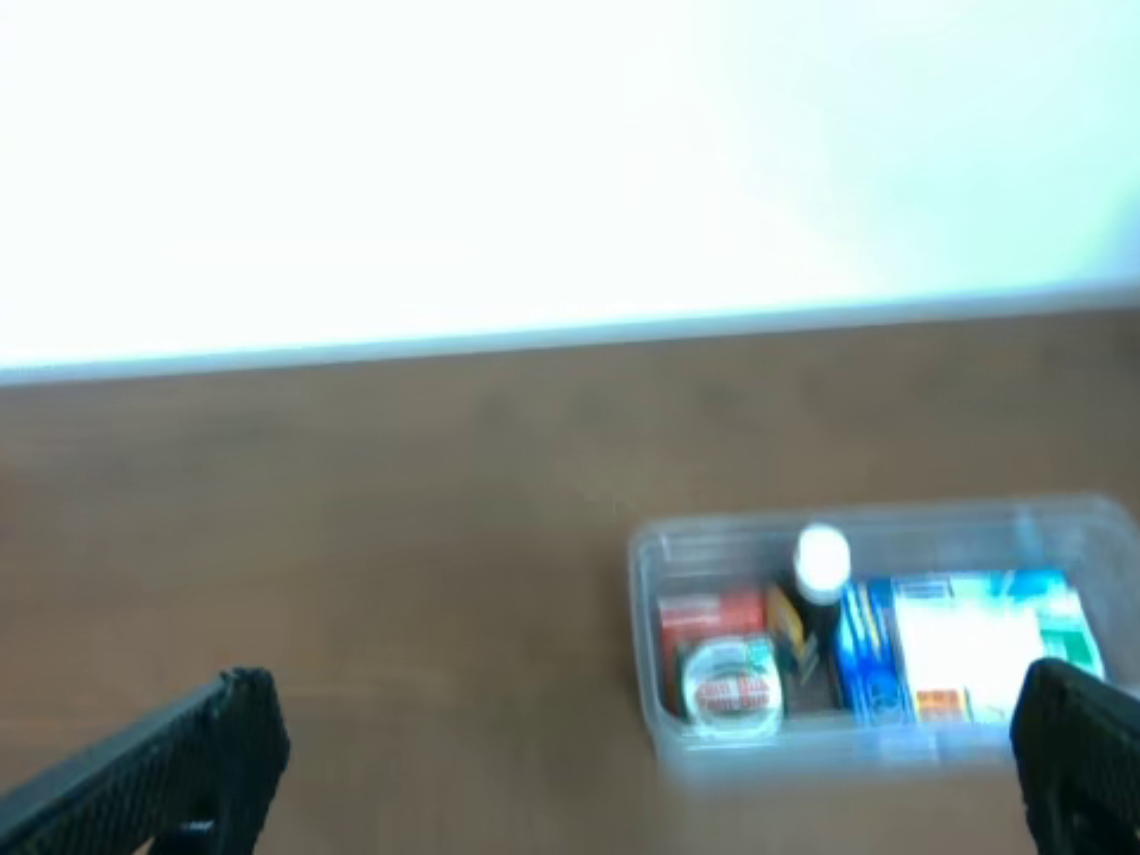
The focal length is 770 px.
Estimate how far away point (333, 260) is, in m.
0.660
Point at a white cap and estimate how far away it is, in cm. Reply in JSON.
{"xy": [822, 556], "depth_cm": 45.0}
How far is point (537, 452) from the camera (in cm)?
66.4
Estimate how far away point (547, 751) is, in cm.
48.7
